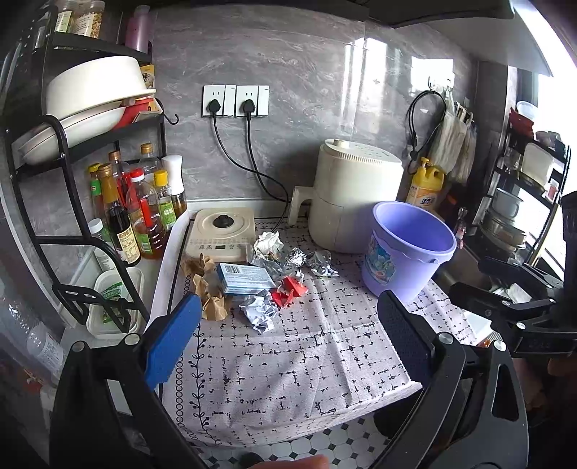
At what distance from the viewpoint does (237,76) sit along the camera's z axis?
0.464 m

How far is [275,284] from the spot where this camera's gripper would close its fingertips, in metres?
0.339

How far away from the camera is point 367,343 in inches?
13.73

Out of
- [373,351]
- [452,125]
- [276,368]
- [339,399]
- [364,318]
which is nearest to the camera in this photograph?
[339,399]

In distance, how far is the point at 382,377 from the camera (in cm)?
28.8

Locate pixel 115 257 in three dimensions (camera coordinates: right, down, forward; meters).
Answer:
(-0.229, 0.035, 0.228)

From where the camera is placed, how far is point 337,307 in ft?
1.375

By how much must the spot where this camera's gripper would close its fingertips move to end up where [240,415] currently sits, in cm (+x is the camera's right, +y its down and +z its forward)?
(-6.7, 22.6, 9.8)

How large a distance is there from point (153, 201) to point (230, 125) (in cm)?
28.3

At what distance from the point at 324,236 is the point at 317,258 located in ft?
0.251

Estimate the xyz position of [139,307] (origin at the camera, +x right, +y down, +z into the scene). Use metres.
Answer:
(-0.239, 0.122, 0.283)

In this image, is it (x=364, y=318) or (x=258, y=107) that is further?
(x=258, y=107)

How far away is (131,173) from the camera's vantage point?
0.376m

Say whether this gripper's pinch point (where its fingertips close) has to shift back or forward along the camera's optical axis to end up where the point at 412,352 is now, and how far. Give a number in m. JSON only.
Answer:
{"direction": "back", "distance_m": 0.059}

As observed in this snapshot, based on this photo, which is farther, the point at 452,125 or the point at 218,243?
the point at 452,125

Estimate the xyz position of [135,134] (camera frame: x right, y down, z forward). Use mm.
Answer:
(-426, -272, 469)

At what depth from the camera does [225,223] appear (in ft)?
1.899

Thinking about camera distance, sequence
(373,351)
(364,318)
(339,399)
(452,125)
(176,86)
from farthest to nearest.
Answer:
(452,125), (176,86), (364,318), (373,351), (339,399)

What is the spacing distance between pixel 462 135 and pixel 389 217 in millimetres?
520

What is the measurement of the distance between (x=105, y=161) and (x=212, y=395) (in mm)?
590

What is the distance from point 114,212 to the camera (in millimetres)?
371

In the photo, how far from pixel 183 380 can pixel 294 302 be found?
25.8 cm

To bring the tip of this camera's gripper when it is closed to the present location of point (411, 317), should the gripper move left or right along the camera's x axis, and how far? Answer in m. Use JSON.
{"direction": "right", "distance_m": 0.055}

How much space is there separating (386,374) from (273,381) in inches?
7.44

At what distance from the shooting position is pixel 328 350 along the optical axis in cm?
33.7

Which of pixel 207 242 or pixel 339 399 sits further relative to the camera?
pixel 207 242

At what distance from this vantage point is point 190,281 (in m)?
0.437
